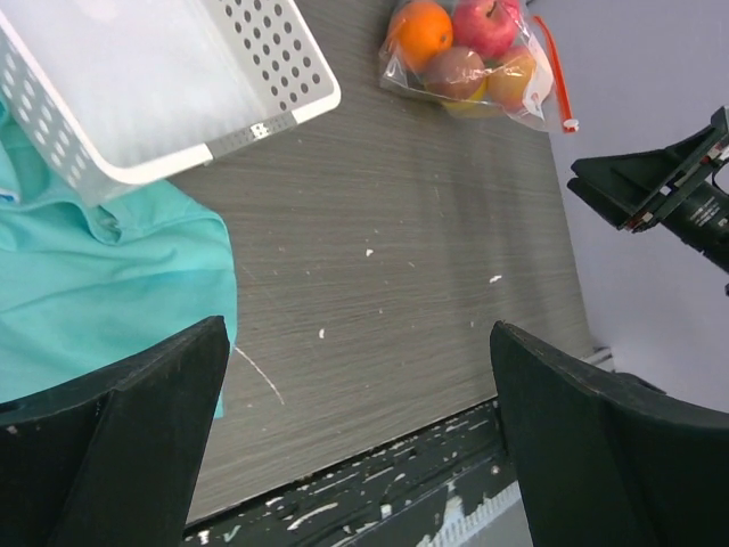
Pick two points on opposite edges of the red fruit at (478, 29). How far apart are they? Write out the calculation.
Physical span ~ 7.2 cm
Edge pixels: (453, 29), (517, 29)
Span in pixels = 517 - 453 = 64 px
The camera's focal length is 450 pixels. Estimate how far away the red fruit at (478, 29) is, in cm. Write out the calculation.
Depth = focal length * physical span / span in pixels = 450 * 7.2 / 64 = 50.6 cm
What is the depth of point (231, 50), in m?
0.397
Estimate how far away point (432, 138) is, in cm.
58.5
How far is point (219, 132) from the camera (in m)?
0.378
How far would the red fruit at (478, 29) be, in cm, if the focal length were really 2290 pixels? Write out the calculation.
Depth = focal length * physical span / span in pixels = 2290 * 7.2 / 64 = 257.6 cm
